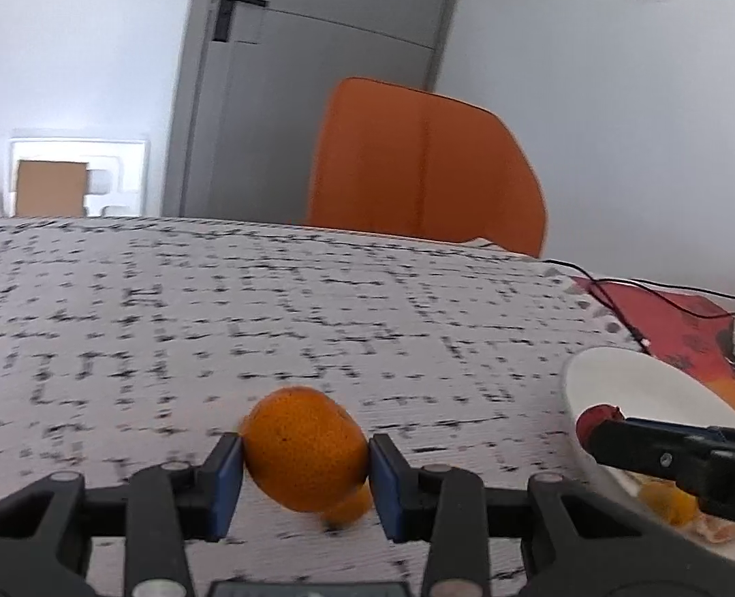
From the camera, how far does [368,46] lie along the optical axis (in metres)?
1.582

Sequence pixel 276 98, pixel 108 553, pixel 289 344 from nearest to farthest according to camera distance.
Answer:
pixel 108 553
pixel 289 344
pixel 276 98

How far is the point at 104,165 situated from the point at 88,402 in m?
1.469

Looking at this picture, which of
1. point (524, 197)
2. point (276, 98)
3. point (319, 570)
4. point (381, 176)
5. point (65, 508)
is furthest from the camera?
point (276, 98)

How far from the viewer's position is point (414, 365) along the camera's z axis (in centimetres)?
32.9

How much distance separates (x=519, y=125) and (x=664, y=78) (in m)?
0.507

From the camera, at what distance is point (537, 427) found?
1.004 feet

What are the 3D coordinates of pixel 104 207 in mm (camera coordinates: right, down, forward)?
(-847, -308, 1476)

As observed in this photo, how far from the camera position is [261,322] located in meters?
0.323

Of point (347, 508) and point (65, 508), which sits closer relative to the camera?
point (65, 508)

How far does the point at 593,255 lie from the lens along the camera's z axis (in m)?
1.123

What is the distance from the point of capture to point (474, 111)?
2.871 feet

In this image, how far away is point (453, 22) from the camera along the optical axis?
1620mm

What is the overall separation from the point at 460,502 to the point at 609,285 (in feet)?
2.115

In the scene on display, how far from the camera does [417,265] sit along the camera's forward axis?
0.487 metres

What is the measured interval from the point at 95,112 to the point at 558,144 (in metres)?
1.367

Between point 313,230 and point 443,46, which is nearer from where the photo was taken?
point 313,230

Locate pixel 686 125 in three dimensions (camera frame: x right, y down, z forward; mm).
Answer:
(677, -366, 866)

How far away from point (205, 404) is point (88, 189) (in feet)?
4.902

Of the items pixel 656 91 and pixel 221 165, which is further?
pixel 221 165

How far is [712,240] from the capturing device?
82.6 cm

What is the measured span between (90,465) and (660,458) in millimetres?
225

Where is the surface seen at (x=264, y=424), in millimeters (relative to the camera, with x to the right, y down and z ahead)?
(-28, 35, 134)
